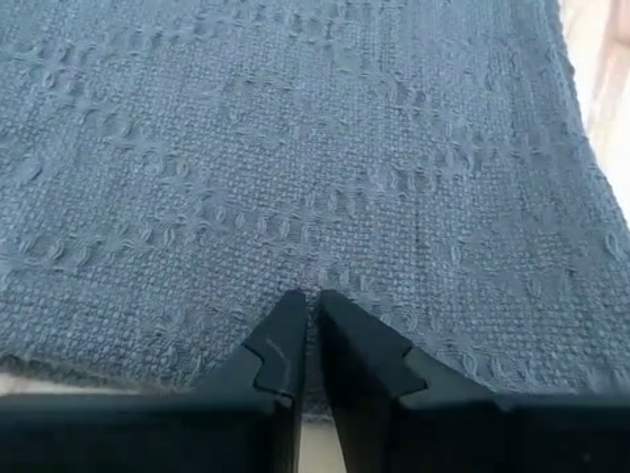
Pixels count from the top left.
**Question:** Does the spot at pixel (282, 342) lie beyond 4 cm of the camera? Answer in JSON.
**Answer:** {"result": true}

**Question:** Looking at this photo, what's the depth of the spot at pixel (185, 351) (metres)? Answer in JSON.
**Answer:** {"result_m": 0.101}

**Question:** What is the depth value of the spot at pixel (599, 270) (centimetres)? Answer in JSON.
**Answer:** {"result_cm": 12.7}

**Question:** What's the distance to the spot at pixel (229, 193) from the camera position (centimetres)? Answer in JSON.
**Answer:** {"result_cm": 11.8}

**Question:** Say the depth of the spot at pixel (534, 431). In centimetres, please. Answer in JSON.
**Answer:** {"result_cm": 3.6}

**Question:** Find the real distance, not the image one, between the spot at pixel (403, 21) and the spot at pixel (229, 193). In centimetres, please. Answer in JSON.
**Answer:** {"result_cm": 9.3}

